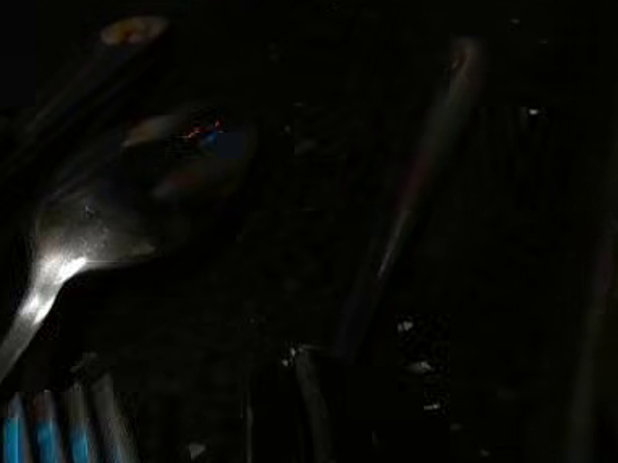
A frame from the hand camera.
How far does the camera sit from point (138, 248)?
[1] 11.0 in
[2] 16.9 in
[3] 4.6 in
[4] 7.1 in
[3] 4.6 in
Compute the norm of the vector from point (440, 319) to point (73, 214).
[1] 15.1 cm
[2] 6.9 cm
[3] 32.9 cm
[2] 6.9 cm
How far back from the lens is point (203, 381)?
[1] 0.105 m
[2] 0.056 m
[1] 0.105 m
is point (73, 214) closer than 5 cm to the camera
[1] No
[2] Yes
[1] No
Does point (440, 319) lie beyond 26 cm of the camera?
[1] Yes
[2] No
[2] No
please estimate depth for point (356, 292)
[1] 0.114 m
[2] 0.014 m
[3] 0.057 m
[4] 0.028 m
[1] 0.114 m
